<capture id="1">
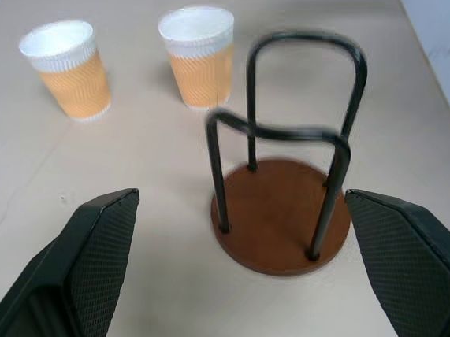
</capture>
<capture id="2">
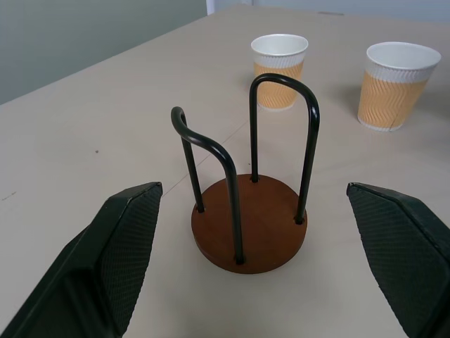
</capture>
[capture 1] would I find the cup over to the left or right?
left
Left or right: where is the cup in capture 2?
right
